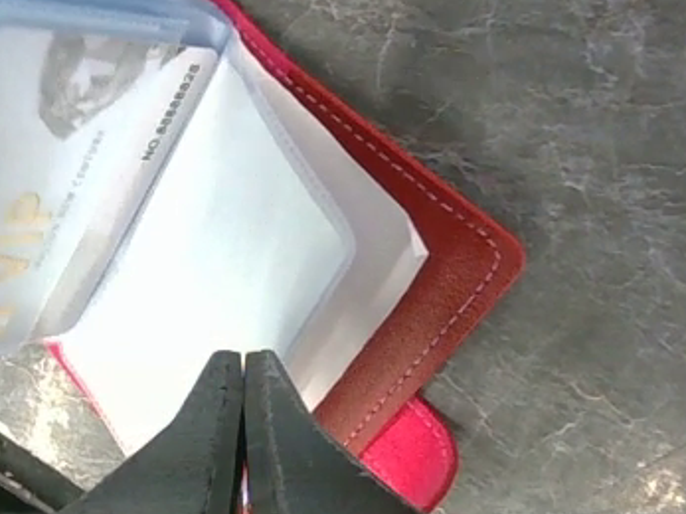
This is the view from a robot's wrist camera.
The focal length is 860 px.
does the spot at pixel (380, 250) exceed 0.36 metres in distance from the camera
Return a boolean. False
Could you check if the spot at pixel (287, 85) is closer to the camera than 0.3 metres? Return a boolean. True
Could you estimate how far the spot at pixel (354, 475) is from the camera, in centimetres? About 9.1 centimetres.
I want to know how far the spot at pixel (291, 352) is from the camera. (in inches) About 7.0 inches.
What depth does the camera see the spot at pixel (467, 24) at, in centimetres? About 16.0 centimetres.
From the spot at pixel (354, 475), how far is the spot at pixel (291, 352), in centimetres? About 8.8 centimetres.
